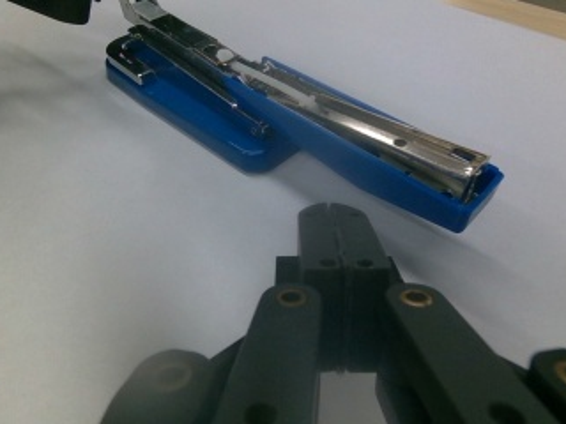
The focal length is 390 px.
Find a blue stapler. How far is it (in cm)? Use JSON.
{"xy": [257, 110], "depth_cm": 16.1}
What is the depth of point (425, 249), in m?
0.143
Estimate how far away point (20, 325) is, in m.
0.126
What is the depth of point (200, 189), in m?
0.164
